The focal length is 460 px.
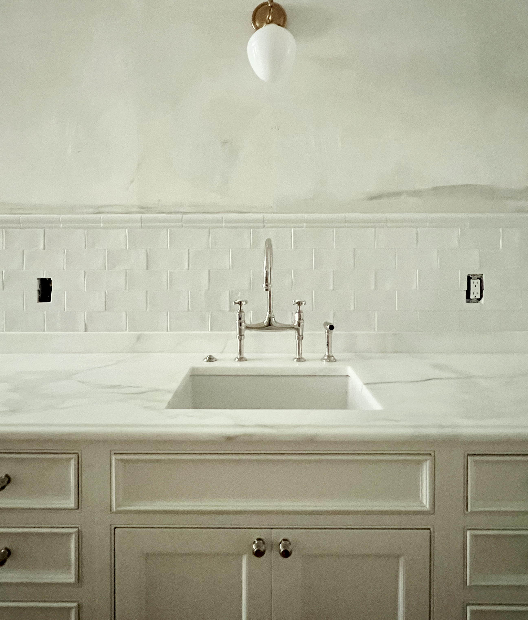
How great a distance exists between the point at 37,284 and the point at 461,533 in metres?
1.51

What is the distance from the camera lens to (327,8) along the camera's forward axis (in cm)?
159

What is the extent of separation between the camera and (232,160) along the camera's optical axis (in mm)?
1616

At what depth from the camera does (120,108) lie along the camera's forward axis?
5.29 ft

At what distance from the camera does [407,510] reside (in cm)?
91

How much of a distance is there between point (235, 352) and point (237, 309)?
153 mm

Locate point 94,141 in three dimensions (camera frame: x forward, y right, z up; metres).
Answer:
(1.62, -0.60, 0.60)

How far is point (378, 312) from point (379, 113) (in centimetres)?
71

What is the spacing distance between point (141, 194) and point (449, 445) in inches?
50.3

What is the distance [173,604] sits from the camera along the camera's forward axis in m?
0.94

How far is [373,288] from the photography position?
64.3 inches

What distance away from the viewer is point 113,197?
1.63 meters

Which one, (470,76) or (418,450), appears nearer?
(418,450)

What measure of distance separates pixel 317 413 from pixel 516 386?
583 millimetres

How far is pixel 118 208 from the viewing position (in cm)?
163

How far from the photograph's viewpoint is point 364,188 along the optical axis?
1.62 meters

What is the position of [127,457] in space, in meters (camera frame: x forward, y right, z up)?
(0.92, -0.27, -0.29)

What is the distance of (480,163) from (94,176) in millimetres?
1370

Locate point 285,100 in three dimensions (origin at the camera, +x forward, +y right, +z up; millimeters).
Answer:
(1603, 78, 744)

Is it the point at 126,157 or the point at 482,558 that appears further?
the point at 126,157
